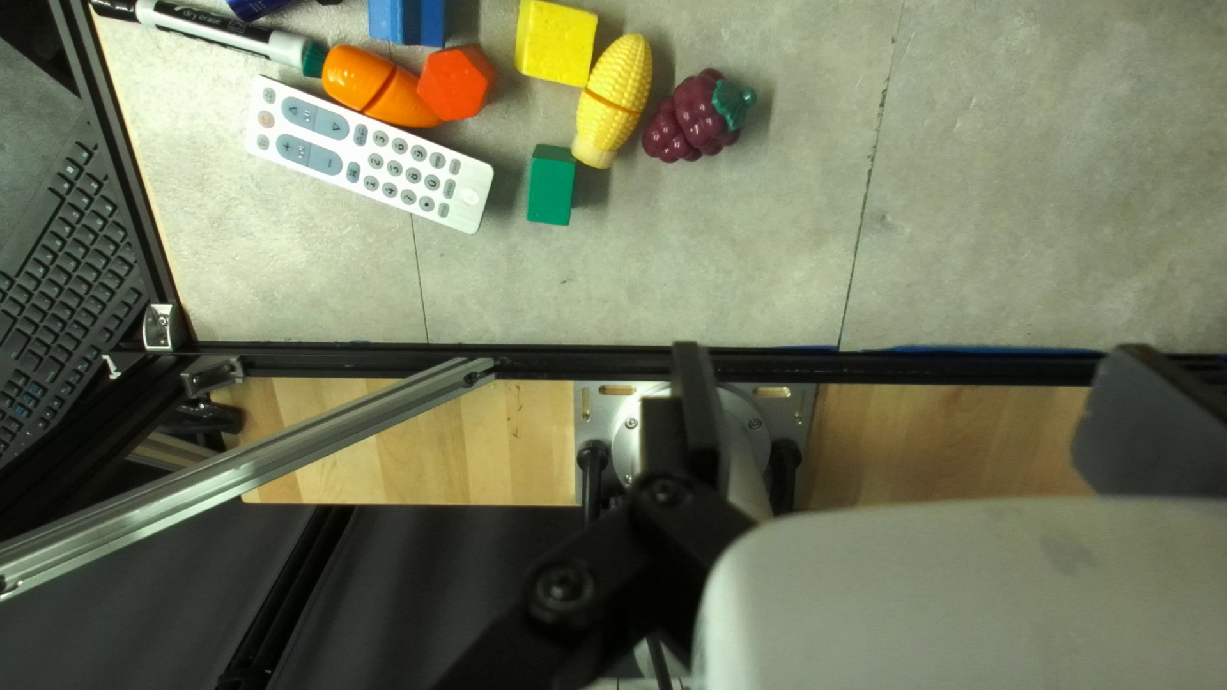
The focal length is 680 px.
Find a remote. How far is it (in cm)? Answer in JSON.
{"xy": [317, 137], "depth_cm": 41.7}
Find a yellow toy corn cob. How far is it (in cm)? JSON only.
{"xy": [620, 80], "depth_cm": 39.0}
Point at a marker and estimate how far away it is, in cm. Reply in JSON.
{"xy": [278, 46], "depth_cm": 39.6}
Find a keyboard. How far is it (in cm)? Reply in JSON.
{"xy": [74, 288], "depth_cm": 58.6}
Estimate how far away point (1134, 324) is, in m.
0.50
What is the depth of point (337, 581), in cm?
104.7
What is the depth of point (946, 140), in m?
0.44
